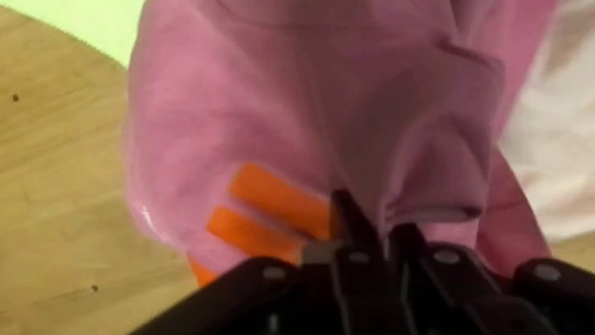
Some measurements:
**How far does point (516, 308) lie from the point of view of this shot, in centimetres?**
~10.5 cm.

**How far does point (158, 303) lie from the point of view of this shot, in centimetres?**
~47.4 cm.

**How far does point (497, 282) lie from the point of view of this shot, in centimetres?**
~13.1 cm.

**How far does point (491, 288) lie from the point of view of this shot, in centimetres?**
~11.9 cm.

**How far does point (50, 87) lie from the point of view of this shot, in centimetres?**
~37.0 cm.

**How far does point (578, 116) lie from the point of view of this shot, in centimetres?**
~35.3 cm.

